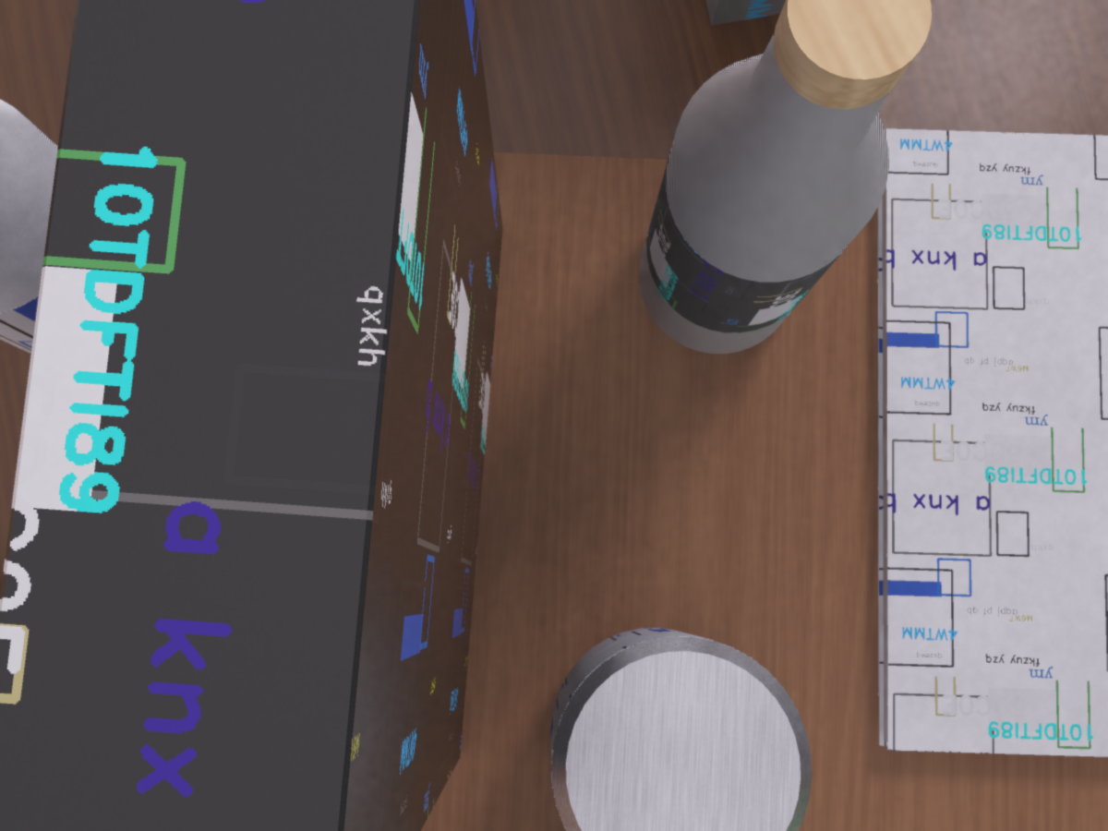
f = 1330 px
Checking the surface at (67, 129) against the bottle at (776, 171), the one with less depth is the surface at (67, 129).
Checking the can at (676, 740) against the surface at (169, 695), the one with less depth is the surface at (169, 695).
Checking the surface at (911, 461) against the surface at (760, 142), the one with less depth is the surface at (760, 142).
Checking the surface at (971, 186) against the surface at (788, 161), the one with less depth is the surface at (788, 161).
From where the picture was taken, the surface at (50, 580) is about 197 mm away.
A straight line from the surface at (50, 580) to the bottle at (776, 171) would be 205 mm long.
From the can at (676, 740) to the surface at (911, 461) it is 162 mm.
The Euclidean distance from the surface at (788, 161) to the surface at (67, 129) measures 179 mm.
